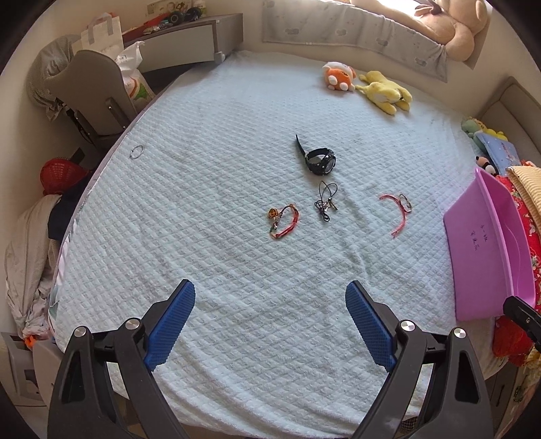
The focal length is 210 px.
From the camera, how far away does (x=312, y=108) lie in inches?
23.15

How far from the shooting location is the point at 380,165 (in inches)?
19.46

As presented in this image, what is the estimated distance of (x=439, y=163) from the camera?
537 millimetres

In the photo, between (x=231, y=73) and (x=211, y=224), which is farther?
(x=231, y=73)

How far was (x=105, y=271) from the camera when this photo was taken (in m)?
0.33

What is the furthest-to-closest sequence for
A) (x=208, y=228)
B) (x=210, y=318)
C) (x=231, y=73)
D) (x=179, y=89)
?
(x=231, y=73) → (x=179, y=89) → (x=208, y=228) → (x=210, y=318)

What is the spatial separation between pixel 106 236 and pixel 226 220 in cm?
29.0

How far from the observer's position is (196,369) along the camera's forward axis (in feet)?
0.86

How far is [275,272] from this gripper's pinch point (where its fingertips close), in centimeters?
23.0

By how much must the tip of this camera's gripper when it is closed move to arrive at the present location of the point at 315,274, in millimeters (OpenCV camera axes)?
(79, 50, 221)

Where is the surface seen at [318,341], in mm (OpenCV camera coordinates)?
(80, 193, 301)

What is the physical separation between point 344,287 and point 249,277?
17.1cm

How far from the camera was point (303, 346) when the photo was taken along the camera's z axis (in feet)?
0.97

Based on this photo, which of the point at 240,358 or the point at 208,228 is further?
the point at 208,228

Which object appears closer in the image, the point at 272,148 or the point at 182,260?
the point at 182,260

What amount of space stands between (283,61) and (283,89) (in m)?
0.36

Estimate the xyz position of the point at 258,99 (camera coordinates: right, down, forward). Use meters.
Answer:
(-0.042, -0.420, 0.597)

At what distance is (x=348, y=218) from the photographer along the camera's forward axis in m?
0.41

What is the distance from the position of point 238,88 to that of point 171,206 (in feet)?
1.70

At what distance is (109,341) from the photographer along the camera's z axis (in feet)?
0.18

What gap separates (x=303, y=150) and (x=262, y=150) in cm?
10.1

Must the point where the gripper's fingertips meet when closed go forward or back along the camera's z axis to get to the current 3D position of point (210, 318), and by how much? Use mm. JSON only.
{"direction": "forward", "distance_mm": 179}

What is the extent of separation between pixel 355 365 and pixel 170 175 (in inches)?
21.77

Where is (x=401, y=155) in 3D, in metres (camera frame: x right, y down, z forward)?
(0.400, -0.217, 0.521)

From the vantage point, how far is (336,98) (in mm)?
637

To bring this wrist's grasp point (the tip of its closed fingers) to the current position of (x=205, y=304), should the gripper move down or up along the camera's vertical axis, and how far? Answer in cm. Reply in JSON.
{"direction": "down", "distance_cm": 9.7}

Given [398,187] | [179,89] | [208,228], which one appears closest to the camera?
[208,228]
